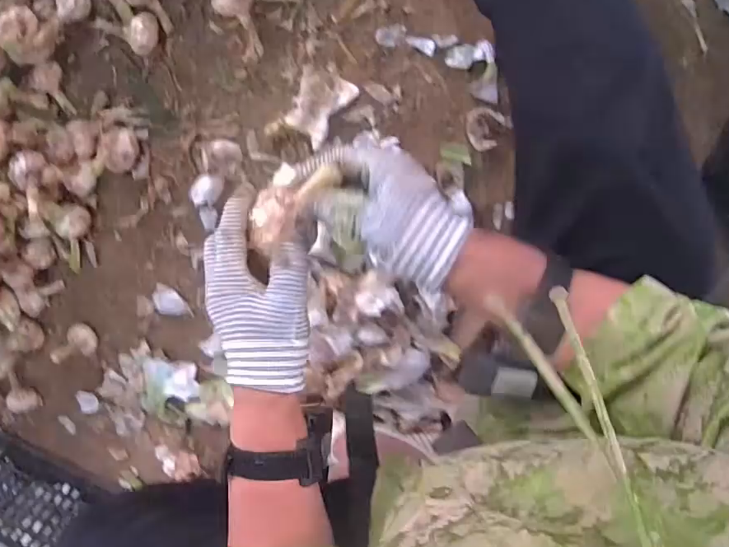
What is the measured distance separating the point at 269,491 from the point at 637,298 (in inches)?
10.87

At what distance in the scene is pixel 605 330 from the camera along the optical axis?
11.47 inches

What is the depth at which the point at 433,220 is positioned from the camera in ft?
1.048

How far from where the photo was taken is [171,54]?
51.2 centimetres

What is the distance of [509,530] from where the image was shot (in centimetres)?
21.0

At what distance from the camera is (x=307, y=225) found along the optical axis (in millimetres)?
345

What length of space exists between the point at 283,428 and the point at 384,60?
0.393 metres

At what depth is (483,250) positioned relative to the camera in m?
0.325

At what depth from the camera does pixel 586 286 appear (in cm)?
30.8

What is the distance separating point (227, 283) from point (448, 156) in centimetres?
31.9

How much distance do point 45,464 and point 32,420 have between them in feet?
0.297

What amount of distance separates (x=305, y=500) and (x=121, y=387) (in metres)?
0.459

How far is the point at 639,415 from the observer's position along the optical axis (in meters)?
0.289

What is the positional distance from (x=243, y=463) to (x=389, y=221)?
0.190m

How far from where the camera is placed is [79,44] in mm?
490

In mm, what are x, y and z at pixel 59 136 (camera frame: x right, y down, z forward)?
(-363, -167, 516)

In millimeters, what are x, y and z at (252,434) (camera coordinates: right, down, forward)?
(-72, 111, 329)

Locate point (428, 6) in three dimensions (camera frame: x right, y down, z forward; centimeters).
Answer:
(8.4, -28.5, 49.7)
